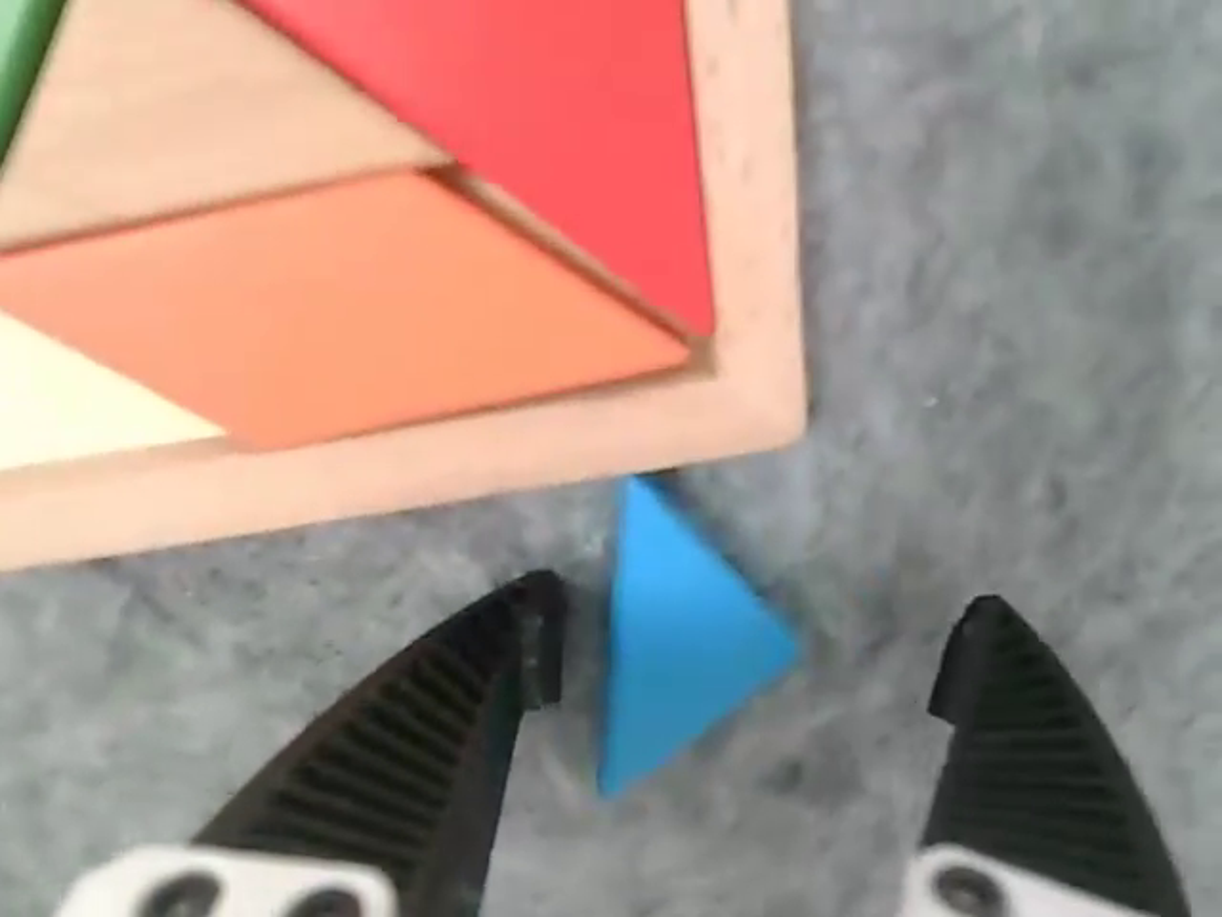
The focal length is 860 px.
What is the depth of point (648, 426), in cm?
9.8
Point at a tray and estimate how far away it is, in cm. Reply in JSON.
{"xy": [749, 230], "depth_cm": 9.0}
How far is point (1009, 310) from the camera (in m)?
0.104
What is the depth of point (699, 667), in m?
0.110
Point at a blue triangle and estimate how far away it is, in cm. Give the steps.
Position in the image: (678, 640)
Endpoints: (608, 634), (796, 645)
Apparent size = sqrt((796 - 608)^2 + (645 - 634)^2) = 188 px
Real size: about 2.4 cm
Depth = focal length * real size / apparent size = 860 * 2.4 / 188 = 11.0 cm
